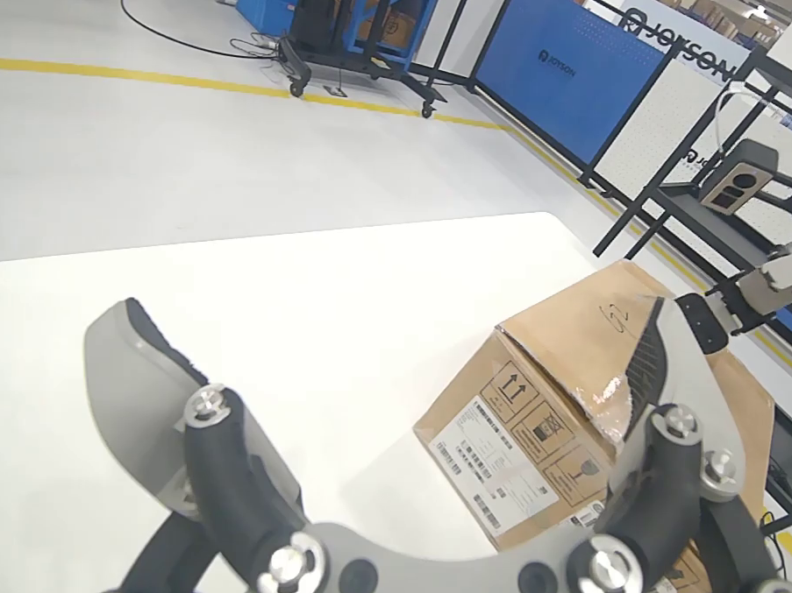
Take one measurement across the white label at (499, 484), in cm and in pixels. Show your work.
Real size ≈ 9.8 cm
Opposite edges: (452, 421), (526, 519)
Size in the image = √((526 - 452)² + (519 - 421)²) = 123 px
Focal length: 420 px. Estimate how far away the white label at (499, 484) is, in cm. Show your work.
Depth = focal length × real size / size in the image = 420 × 9.8 / 123 = 33.5 cm
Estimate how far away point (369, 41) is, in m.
2.768
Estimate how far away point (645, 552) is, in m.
0.060
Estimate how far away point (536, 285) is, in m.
0.720
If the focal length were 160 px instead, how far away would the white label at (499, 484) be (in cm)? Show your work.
Depth = focal length × real size / size in the image = 160 × 9.8 / 123 = 12.7 cm
